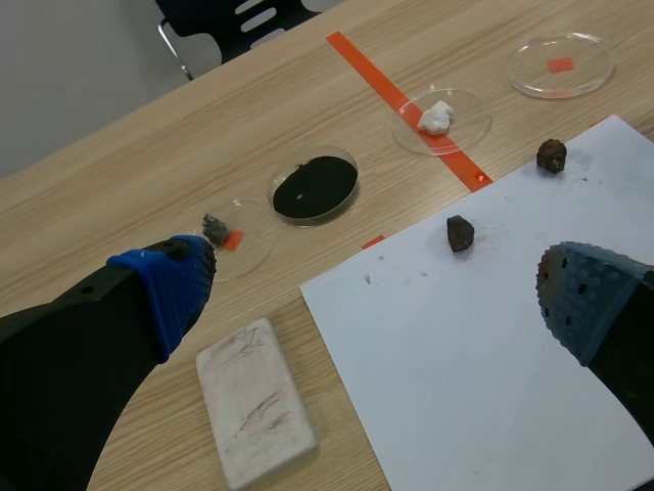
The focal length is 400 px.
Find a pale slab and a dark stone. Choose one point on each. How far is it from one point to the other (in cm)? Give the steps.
Pale slab: at (255, 404), depth ≈ 27.1 cm
Dark stone: at (460, 234), depth ≈ 29.8 cm
Gap in the image plane ≈ 18.7 cm
Depth gap = 29.8 − 27.1 = 2.7 cm
Distance = √(gap in the image plane² + depth gap²) = √(18.7² + 2.7²) = 18.9 cm
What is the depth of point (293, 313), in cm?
31.8
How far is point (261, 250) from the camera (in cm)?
36.2
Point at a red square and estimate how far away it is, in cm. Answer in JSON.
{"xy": [559, 64], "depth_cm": 38.7}
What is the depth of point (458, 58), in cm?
43.3
